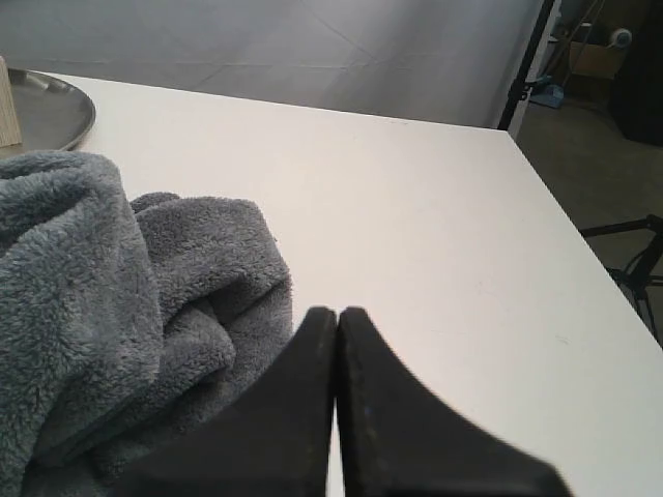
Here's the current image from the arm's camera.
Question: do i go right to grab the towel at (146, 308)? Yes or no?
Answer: no

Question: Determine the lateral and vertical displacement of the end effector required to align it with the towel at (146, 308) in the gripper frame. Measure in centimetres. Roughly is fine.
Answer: It's 9 centimetres left and 5 centimetres down.

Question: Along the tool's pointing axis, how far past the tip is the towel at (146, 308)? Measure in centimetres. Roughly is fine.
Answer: About 12 centimetres along the axis.

